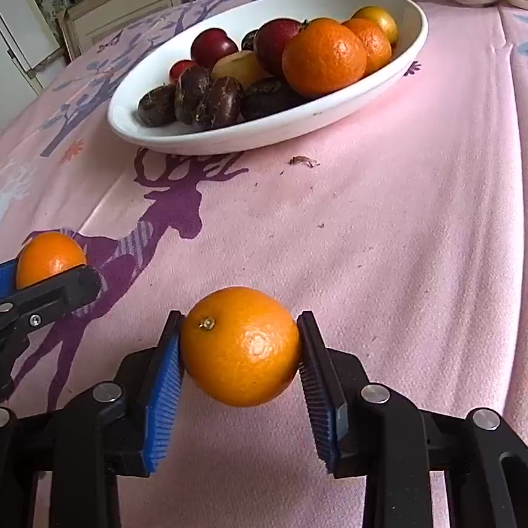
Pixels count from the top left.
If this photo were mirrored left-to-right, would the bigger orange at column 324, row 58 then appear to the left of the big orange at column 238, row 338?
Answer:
Yes
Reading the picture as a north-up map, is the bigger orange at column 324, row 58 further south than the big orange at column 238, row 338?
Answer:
No
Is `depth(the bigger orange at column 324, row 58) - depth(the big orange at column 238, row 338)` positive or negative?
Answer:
Positive
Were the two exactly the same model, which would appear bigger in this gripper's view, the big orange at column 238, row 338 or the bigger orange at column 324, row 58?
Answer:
The big orange
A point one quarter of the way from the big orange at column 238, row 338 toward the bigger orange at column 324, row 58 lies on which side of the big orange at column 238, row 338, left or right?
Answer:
Right
